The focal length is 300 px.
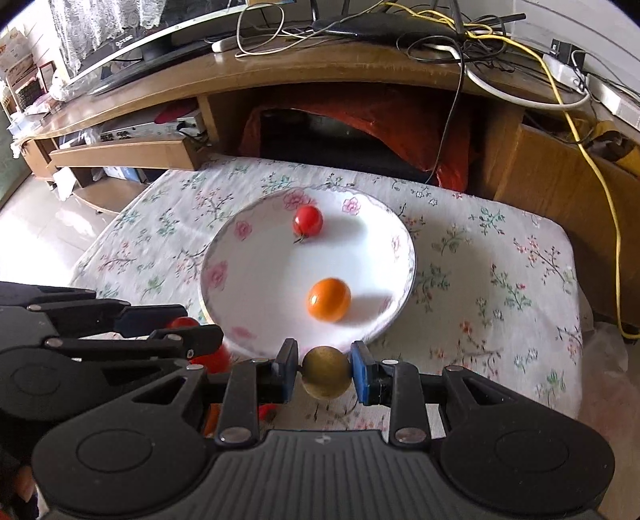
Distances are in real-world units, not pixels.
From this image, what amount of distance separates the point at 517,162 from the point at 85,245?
1.279m

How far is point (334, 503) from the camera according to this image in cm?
3.9

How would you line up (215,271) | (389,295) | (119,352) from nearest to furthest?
(119,352) < (389,295) < (215,271)

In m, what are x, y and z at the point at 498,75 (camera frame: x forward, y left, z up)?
(0.239, -0.202, 0.233)

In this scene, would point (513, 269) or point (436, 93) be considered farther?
point (436, 93)

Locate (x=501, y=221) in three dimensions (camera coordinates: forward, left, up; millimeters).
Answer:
(280, -196, 62)

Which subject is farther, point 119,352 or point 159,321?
point 159,321

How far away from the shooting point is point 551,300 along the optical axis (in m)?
0.219

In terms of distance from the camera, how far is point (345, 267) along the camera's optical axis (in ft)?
0.883

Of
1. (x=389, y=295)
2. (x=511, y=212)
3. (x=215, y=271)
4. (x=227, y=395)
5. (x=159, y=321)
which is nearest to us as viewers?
(x=227, y=395)

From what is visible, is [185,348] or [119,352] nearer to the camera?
[119,352]

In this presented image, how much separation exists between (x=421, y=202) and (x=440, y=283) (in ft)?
0.353

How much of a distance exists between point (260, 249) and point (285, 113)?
0.832 feet

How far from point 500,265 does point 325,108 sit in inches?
12.26

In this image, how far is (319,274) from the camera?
0.269 meters

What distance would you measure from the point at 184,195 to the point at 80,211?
1.157 meters

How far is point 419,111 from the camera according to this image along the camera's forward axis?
38.7 centimetres

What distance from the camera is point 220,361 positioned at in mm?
211

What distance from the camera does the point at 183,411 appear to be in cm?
6.1

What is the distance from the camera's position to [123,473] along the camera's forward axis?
0.037 m

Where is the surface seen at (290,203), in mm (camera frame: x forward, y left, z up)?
(301, 33, 78)

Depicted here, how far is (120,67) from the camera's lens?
669 mm

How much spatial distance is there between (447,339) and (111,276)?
0.367m
